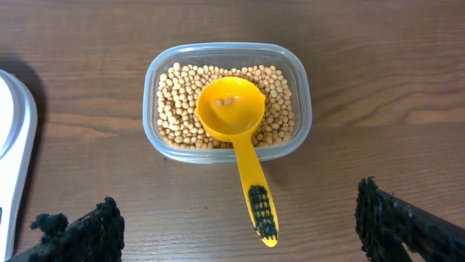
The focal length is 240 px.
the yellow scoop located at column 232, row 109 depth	0.254 m
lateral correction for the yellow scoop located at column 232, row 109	right by 0.001 m
